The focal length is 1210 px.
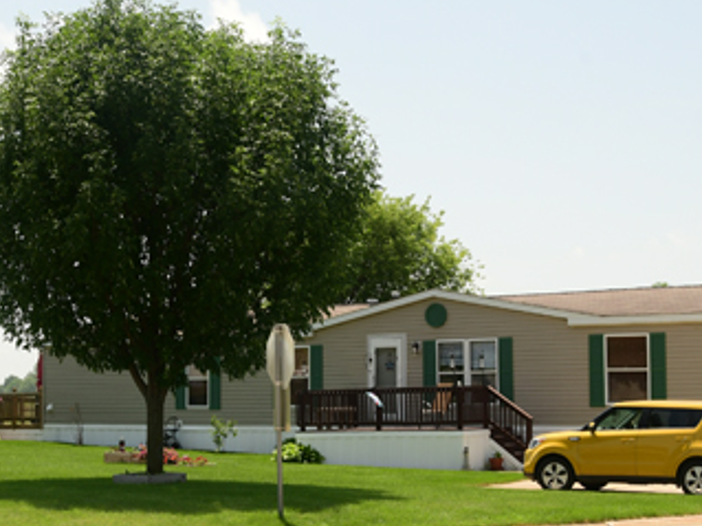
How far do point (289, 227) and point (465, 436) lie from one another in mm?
8797

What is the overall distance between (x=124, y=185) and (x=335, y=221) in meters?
3.51

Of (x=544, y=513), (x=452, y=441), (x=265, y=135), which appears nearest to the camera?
(x=544, y=513)

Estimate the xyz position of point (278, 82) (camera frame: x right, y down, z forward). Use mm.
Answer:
(-1167, -2909, 19634)

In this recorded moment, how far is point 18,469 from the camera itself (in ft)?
77.0

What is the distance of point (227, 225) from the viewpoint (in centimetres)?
1847

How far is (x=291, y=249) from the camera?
65.0 feet

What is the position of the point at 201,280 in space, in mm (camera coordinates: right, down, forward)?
(-2339, 275, 19169)

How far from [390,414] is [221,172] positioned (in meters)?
10.3

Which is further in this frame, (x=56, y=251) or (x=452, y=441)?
(x=452, y=441)

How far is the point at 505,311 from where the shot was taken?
2870 cm

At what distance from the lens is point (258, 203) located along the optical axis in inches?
719

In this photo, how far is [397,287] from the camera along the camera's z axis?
2232 inches

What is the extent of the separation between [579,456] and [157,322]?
7.43 meters

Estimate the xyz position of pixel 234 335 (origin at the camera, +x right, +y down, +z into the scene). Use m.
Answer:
(-1.88, 1.17, 19.72)

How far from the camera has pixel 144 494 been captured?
17.8 m

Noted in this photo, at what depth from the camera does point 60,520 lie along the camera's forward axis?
15.0 m

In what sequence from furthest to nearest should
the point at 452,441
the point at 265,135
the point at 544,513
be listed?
the point at 452,441
the point at 265,135
the point at 544,513

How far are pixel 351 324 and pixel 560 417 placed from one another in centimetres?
622

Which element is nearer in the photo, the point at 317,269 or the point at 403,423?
the point at 317,269

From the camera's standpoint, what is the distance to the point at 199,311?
19048mm

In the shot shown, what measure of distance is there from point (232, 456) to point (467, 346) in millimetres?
6310

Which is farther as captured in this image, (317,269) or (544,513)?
(317,269)
